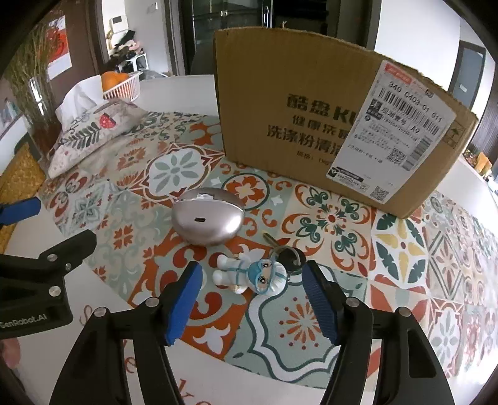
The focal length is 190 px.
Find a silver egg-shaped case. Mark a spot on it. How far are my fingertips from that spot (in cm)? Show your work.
Where the fingertips would meet: at (253, 267), depth: about 12.9 cm
Silver egg-shaped case: at (208, 219), depth: about 14.2 cm
Ahead = object depth - fingertip depth = 14.2 - 12.9 = 1.3 cm
Right of the fingertips: about -3.4 cm
Down from the fingertips: about -3.3 cm
Total distance = sqrt(ahead^2 + right^2 + down^2) = sqrt(1.3^2 + (-3.4)^2 + (-3.3)^2) = 4.9 cm
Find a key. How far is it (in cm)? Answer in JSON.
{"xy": [287, 254], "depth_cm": 14.9}
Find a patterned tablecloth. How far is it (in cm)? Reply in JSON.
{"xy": [326, 218], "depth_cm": 17.6}
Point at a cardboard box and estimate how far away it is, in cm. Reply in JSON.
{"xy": [335, 125], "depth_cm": 13.2}
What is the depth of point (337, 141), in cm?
14.4
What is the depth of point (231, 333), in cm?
11.9
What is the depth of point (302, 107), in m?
0.13
